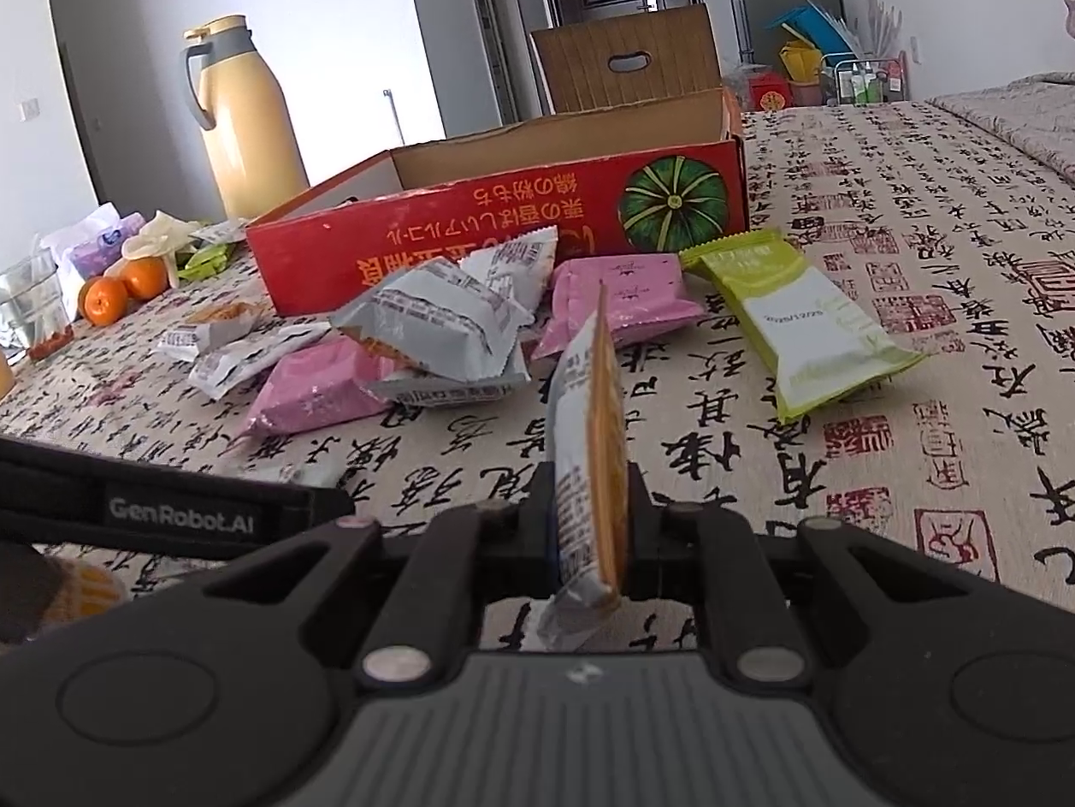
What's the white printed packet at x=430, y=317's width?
approximately 6.1 centimeters
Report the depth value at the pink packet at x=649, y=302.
approximately 27.8 centimeters
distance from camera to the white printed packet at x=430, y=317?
approximately 24.2 centimeters
